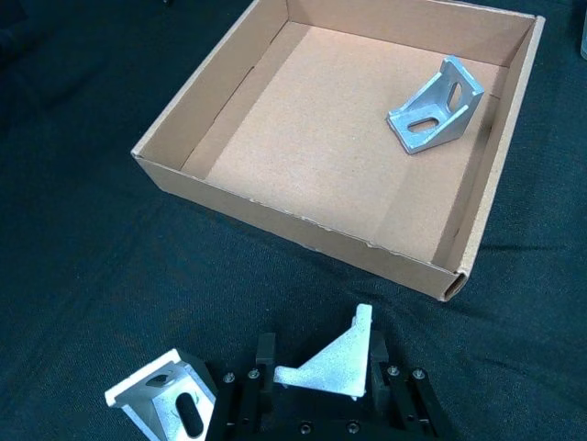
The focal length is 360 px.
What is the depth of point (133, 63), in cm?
32.1
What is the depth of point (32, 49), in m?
0.345
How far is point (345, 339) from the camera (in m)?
0.152
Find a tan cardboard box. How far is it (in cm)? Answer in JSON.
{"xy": [206, 125], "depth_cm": 26.7}
